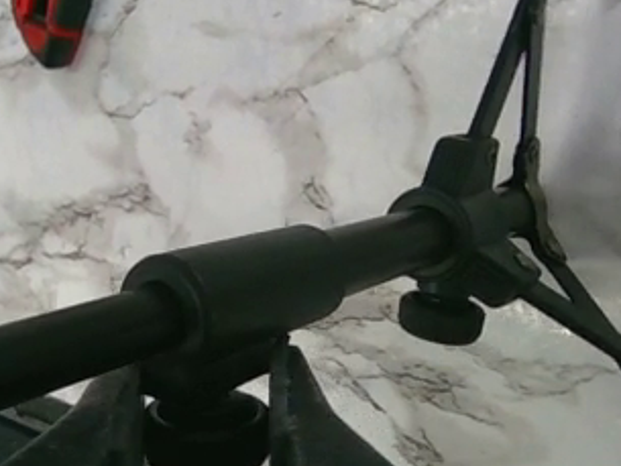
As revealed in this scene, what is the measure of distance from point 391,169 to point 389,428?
93 millimetres

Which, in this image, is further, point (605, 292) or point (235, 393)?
point (605, 292)

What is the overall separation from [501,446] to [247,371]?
164 mm

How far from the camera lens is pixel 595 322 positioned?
0.197 meters

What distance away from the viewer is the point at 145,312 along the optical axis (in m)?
0.115

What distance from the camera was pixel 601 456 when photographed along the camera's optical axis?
0.248 metres

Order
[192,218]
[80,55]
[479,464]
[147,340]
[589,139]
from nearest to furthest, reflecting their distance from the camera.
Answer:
[147,340] → [589,139] → [479,464] → [192,218] → [80,55]

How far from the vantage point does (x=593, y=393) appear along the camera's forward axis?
0.247m

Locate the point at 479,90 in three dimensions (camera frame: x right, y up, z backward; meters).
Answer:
(0.052, 0.044, -0.254)

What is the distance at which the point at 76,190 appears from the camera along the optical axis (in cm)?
37.0

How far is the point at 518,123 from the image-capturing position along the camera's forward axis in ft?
0.810

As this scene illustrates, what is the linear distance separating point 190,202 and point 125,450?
24.2cm

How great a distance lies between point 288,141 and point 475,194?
120 mm

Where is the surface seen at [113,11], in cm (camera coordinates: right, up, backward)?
(-8.5, 9.5, -34.0)

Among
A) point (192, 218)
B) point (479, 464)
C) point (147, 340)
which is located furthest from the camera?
point (192, 218)

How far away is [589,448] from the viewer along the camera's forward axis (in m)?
0.251

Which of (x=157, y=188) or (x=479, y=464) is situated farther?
(x=157, y=188)

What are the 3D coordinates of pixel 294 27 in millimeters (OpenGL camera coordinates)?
(-6, 74, -290)

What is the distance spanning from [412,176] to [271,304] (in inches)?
5.87

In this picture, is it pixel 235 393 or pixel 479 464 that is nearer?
pixel 235 393

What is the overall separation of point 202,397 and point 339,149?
0.175 m

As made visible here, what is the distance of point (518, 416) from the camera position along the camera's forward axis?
0.262m

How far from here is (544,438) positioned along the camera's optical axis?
0.258m
